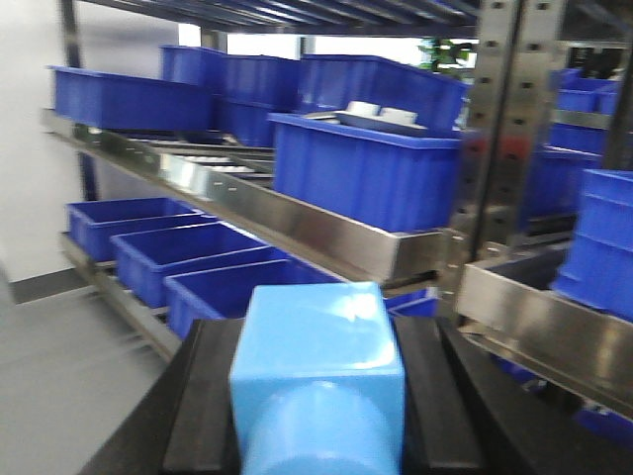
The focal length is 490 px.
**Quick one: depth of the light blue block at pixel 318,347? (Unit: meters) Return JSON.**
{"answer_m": 0.09}

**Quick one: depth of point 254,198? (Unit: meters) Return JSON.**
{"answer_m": 1.01}

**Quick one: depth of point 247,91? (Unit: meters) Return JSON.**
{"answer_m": 1.75}

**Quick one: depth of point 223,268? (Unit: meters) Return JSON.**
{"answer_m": 1.57}

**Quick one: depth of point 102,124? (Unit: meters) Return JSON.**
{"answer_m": 1.56}

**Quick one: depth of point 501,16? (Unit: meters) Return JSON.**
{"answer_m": 0.75}

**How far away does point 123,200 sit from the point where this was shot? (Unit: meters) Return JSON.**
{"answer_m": 2.19}

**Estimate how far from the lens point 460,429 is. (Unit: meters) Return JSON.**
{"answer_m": 0.08}

